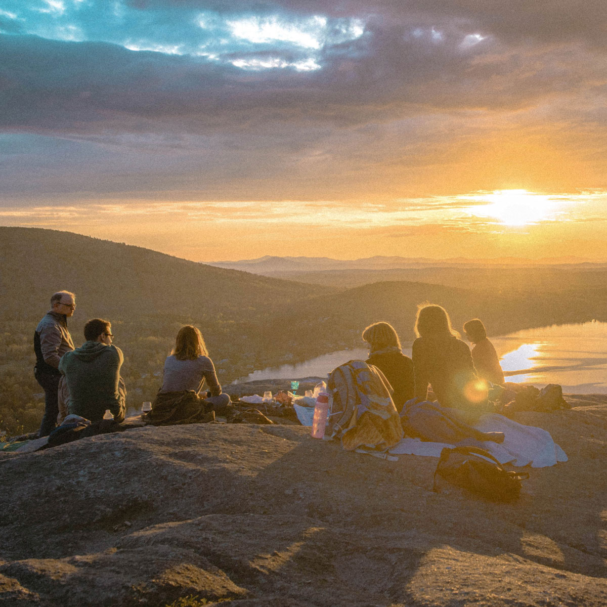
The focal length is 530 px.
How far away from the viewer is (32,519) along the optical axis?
14.8ft

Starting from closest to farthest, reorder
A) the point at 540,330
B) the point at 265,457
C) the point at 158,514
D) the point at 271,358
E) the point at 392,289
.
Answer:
the point at 158,514 < the point at 265,457 < the point at 271,358 < the point at 540,330 < the point at 392,289

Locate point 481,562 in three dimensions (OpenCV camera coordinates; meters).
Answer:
(1.28, 1.86, 3.78)

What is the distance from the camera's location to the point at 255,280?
74.6m

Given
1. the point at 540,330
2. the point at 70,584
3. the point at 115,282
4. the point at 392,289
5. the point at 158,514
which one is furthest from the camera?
the point at 115,282

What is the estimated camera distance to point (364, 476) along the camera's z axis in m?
5.62

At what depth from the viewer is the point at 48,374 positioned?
25.2 feet

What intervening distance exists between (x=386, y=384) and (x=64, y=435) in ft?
13.1

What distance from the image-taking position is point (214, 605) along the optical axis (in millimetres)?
2934

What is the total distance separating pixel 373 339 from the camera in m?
7.17

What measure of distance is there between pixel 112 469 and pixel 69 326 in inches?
1406

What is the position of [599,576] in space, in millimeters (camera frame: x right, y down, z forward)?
(2335, 2152, 4141)

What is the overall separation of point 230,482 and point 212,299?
186 feet

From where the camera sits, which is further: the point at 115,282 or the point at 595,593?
the point at 115,282

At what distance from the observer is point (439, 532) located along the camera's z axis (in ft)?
15.0

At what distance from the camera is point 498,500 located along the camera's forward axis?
527cm

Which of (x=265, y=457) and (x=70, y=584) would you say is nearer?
(x=70, y=584)

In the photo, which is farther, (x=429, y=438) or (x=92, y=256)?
(x=92, y=256)

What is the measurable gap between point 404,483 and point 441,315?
249 cm

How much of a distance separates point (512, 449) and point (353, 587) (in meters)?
3.76

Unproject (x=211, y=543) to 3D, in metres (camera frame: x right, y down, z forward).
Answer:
(-0.65, 1.69, 3.71)

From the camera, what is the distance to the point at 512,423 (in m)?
7.16

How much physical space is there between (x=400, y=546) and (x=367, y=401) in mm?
2367
